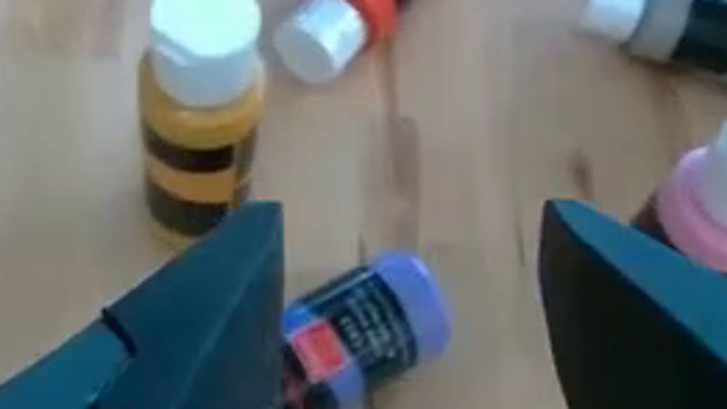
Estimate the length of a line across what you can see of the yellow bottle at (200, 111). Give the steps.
True span ≈ 3.1 cm
Edges: (140, 111), (260, 111)
Span in pixels = 260 - 140 = 120 px
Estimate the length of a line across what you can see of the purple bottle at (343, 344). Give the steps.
True span ≈ 3.0 cm
Edges: (314, 290), (367, 387)
Span in pixels = sqrt((367 - 314)^2 + (387 - 290)^2) = 111 px
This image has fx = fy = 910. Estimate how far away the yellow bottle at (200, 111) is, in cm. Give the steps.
Distance from the camera = focal length * true span / span in pixels = 910 * 3.1 / 120 = 23.5 cm
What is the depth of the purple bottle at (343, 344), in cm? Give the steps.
Distance from the camera = focal length * true span / span in pixels = 910 * 3.0 / 111 = 24.6 cm
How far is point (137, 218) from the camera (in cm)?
29.5
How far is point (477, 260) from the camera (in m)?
0.305
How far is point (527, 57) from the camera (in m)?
0.362
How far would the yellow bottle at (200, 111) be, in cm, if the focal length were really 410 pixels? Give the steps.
Distance from the camera = focal length * true span / span in pixels = 410 * 3.1 / 120 = 10.6 cm
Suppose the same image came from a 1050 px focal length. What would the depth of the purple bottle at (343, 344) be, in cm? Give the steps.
Distance from the camera = focal length * true span / span in pixels = 1050 * 3.0 / 111 = 28.4 cm
